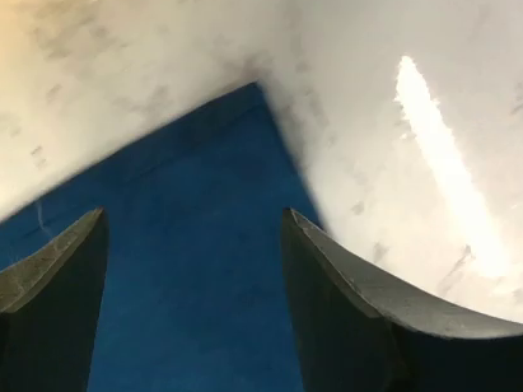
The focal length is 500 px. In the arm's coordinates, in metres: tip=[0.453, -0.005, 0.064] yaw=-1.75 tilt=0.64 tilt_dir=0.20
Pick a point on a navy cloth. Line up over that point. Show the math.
Navy cloth: at (196, 371)
Going straight down, the gripper lands at: (227, 174)
Offset right in the picture ≈ -0.014 m
Offset up in the picture ≈ -0.097 m
Picture right, in the arm's axes = (cos(yaw), sin(yaw)) = (cos(-1.75), sin(-1.75)) = (-0.178, -0.984)
Picture up, in the arm's axes = (-sin(yaw), cos(yaw)) = (0.984, -0.178)
Move = offset right × picture right + offset up × picture up = -0.014 × (-0.178, -0.984) + (-0.097) × (0.984, -0.178) = (-0.093, 0.031) m
Target = tip + move = (0.453, -0.005) + (-0.093, 0.031) = (0.360, 0.026) m
Distance to move = √((-0.093)² + 0.031²) = 0.098 m
Lined up before the move (within 0.02 m)? 0.098 ≥ 0.02, so no
